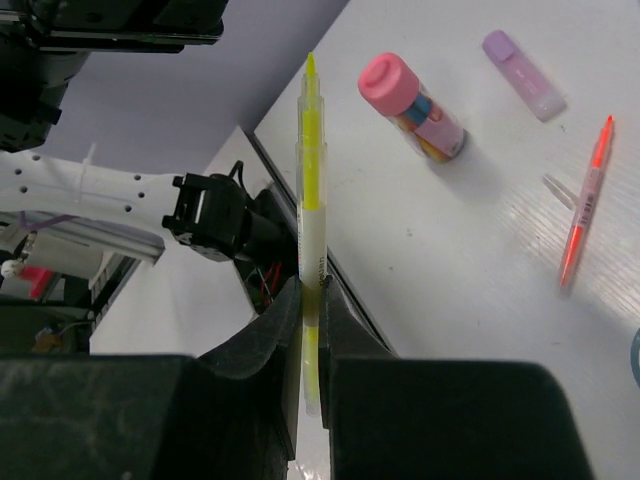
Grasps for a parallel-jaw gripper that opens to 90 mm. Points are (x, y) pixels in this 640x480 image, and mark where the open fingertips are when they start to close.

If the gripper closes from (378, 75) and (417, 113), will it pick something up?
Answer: Yes

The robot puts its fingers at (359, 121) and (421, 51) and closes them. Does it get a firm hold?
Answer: Yes

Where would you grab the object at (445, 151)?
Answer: [[376, 131], [412, 54]]

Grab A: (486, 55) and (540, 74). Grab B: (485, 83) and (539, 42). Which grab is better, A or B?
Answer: B

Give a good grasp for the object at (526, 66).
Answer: [[496, 88], [542, 54]]

